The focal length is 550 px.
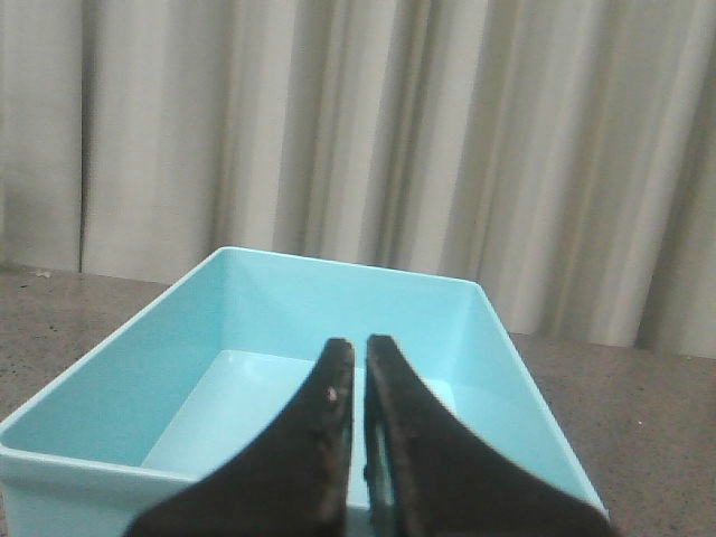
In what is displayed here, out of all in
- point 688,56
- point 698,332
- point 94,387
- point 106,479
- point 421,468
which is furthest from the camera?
point 698,332

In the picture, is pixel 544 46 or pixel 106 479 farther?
pixel 544 46

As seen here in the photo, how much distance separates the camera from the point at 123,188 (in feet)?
2.12

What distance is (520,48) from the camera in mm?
662

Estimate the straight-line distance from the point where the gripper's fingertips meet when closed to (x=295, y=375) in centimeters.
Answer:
38.7

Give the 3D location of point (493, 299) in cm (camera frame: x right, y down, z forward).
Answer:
(17.5, 6.9, 71.6)

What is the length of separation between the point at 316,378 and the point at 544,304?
2.152 ft

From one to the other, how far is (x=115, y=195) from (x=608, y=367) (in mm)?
609

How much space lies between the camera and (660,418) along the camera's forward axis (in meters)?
0.54

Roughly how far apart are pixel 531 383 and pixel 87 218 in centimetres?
54.7

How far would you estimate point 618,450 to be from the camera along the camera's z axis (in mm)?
474

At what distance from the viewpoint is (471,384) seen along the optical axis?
44.0 centimetres

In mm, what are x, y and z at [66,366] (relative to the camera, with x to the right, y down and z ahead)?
(-240, 98, 457)

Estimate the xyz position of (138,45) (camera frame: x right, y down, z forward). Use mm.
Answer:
(-241, -219, 607)

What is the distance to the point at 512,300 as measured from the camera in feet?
2.31

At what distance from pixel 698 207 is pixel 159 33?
666 millimetres

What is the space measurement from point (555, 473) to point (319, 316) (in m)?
0.28

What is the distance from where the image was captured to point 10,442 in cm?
21.4

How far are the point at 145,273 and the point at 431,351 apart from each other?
14.37 inches

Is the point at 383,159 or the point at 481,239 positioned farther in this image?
the point at 481,239

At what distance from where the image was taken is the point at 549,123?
2.155ft

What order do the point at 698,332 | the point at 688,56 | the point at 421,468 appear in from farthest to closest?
the point at 698,332, the point at 688,56, the point at 421,468

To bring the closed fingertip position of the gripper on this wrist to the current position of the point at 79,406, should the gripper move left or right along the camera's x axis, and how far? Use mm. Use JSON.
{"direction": "left", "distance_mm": 131}

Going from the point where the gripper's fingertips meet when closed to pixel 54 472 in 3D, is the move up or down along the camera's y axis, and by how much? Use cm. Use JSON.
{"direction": "down", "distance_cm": 5.0}

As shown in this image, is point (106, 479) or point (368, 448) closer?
point (368, 448)

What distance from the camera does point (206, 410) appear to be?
416mm

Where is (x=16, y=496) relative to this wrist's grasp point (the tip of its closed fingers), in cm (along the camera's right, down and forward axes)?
(-12.9, 6.1, 9.3)
